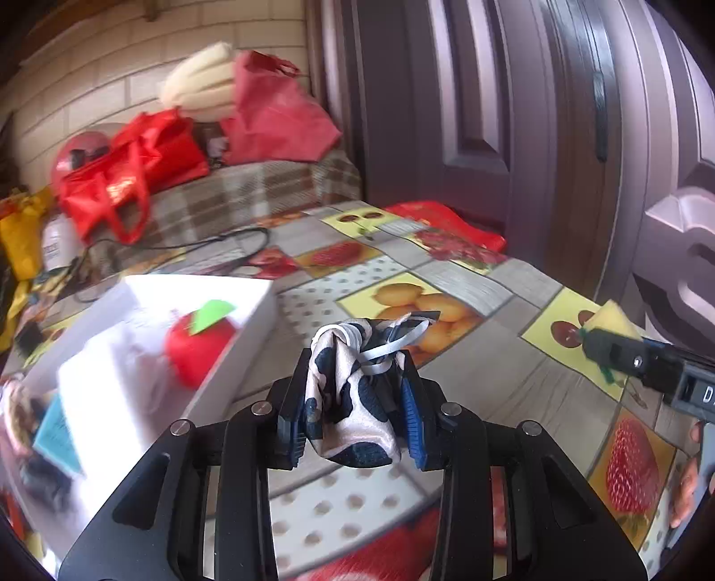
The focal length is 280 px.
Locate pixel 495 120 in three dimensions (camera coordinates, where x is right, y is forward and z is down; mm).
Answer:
(326, 477, -396)

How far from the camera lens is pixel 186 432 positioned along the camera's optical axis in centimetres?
6.2

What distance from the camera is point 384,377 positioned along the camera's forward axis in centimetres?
9.8

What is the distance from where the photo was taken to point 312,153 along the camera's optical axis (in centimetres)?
57.7

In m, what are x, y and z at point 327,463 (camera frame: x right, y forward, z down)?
(-0.015, 0.141, 0.101)

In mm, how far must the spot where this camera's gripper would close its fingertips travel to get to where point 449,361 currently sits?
107

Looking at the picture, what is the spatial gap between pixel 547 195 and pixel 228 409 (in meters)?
0.60

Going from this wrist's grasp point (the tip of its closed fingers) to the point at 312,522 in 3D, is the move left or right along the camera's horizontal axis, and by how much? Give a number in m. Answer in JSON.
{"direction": "left", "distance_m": 0.021}

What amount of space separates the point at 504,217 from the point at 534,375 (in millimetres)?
508

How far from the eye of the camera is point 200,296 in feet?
0.88

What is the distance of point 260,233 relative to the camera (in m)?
0.49

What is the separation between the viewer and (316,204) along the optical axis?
2.124 ft

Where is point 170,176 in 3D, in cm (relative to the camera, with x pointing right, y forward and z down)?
(-42.3, 49.0, -26.8)

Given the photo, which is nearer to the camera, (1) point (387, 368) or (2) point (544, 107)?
(1) point (387, 368)

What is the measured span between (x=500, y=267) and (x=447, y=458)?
11.77 inches

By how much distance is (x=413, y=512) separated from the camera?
109mm

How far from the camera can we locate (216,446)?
0.214 feet

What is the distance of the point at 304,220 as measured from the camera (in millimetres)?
522

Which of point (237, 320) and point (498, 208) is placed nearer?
point (237, 320)

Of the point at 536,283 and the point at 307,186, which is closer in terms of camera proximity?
the point at 536,283

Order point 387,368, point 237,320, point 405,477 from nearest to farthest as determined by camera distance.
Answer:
point 387,368 → point 405,477 → point 237,320

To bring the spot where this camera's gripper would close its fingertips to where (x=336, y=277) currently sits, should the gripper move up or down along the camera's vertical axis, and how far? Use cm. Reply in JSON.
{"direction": "up", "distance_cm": 5.4}

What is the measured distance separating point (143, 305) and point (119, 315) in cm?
4.2

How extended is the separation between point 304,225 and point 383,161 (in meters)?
0.36

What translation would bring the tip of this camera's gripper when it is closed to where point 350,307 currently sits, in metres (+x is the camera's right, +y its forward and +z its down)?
(-0.003, 0.145, -0.020)

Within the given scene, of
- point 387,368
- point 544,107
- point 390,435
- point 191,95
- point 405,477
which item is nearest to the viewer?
point 390,435

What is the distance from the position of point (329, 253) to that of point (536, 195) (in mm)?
444
